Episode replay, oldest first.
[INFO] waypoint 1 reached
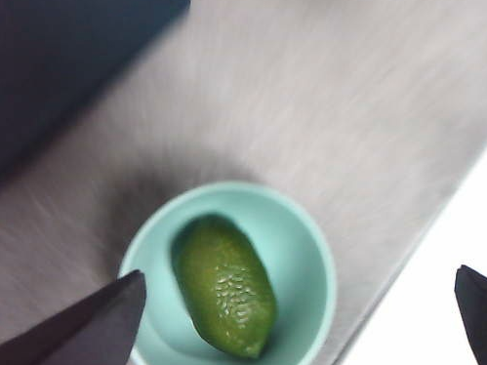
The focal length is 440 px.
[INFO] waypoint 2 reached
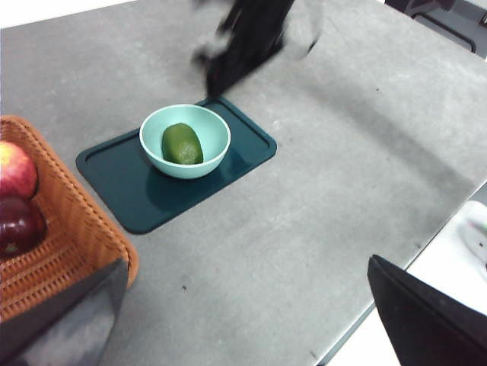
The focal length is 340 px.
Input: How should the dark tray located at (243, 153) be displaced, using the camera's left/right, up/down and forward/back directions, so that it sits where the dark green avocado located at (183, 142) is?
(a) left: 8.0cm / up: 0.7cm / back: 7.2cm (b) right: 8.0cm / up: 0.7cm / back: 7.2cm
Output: a
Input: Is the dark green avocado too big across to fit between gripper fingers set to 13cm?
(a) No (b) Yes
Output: a
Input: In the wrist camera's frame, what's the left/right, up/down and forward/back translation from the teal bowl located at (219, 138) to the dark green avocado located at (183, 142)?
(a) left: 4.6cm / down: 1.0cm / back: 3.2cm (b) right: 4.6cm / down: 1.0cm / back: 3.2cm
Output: a
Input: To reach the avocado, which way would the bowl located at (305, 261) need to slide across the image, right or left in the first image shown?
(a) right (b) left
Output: b
